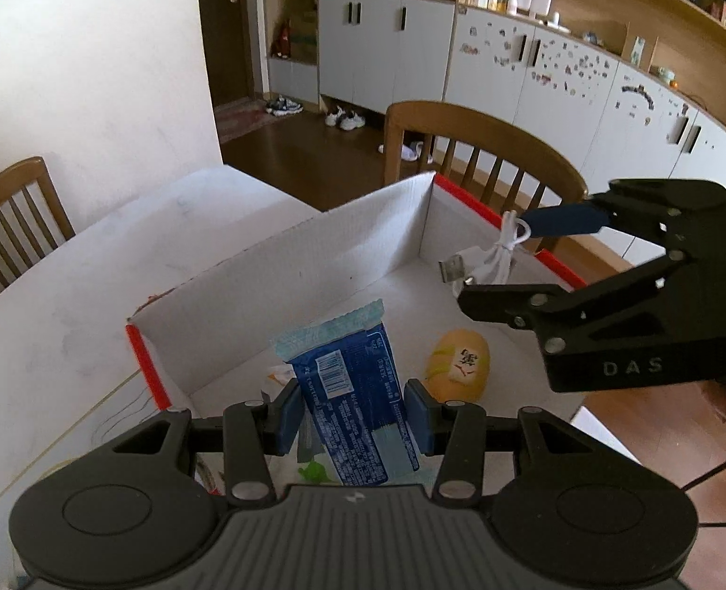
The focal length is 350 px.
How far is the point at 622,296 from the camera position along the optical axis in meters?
0.099

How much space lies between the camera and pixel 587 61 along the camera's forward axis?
3.453 ft

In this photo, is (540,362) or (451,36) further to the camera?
(451,36)

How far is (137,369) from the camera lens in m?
0.286

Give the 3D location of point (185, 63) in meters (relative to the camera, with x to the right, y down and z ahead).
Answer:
(-0.578, -0.769, 0.863)

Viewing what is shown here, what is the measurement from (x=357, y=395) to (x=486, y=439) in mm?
64

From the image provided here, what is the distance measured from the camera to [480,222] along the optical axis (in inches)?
11.09

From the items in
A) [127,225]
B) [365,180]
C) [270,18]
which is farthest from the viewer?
[270,18]

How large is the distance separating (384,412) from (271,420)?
56mm

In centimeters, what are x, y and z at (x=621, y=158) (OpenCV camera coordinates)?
(119.6, -63.3, 120.3)

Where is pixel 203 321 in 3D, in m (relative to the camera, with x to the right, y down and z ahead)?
(-0.115, 0.019, 0.236)

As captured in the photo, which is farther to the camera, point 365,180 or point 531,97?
point 365,180

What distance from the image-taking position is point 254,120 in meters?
2.378

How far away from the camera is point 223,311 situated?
0.245m

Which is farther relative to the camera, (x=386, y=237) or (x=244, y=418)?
(x=386, y=237)

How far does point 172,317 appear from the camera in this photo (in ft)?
0.701

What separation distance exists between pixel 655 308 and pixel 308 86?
282.1 cm

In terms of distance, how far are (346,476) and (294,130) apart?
100.22 inches

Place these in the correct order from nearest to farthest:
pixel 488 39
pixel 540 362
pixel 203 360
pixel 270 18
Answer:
1. pixel 203 360
2. pixel 540 362
3. pixel 488 39
4. pixel 270 18

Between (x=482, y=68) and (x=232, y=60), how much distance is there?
6.882 feet

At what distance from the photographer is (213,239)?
1.316ft

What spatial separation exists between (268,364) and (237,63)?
3084mm

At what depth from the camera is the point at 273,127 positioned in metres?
2.334
